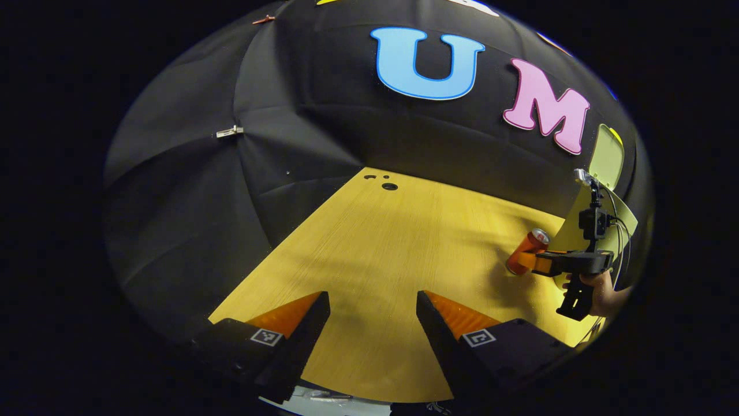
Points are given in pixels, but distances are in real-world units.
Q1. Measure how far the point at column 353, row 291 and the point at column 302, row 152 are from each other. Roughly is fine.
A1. Straight line: 57 centimetres.

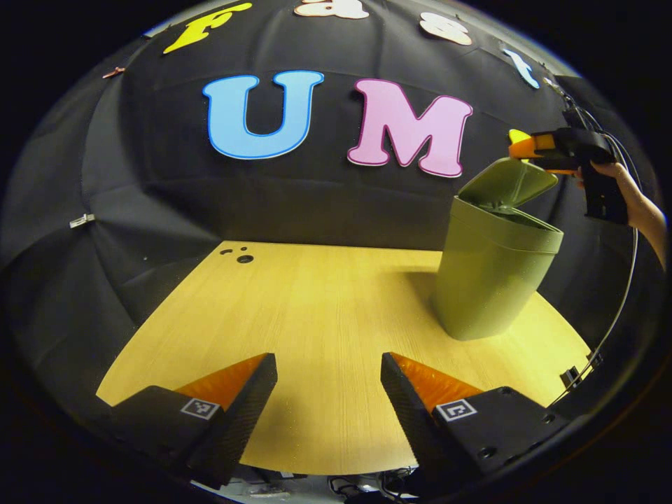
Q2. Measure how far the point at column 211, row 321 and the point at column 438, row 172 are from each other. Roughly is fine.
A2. Straight line: 73 centimetres.

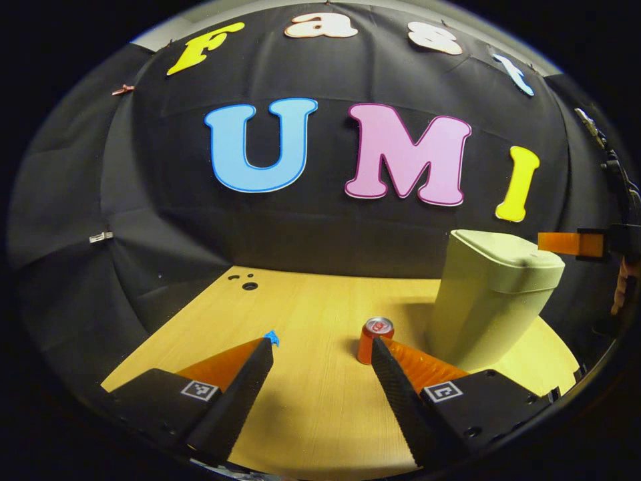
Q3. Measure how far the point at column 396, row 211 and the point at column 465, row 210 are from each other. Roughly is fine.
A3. Straight line: 22 centimetres.

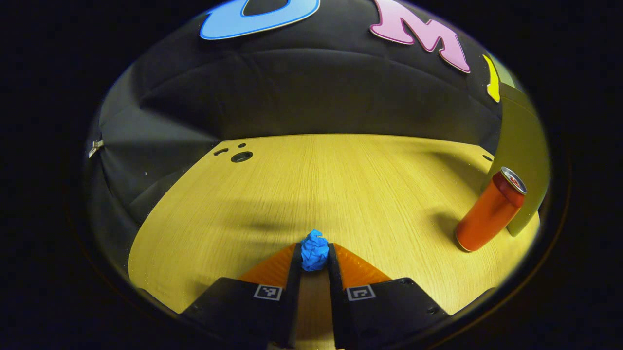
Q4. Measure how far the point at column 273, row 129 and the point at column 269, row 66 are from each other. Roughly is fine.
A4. Straight line: 20 centimetres.

